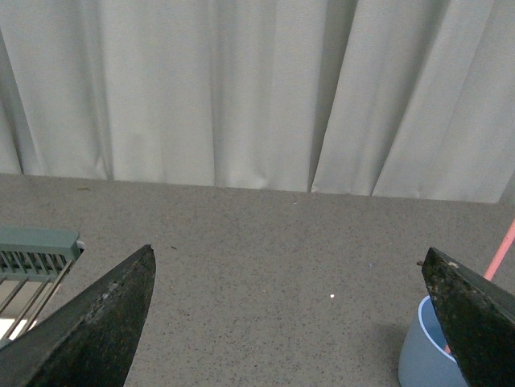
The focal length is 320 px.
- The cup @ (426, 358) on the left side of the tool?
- Nope
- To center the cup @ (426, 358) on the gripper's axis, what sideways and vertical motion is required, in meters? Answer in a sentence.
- In the tool frame, pointing the fingers straight at the cup @ (426, 358) calls for a shift of 0.143 meters to the right and 0.198 meters down.
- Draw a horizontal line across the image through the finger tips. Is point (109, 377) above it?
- Nope.
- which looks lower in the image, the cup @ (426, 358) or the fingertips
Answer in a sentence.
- In the image, the cup @ (426, 358) appears lower than the fingertips.
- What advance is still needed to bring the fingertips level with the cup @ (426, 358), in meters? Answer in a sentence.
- The axial distance from the jaws to the cup @ (426, 358) is 0.098 meters.
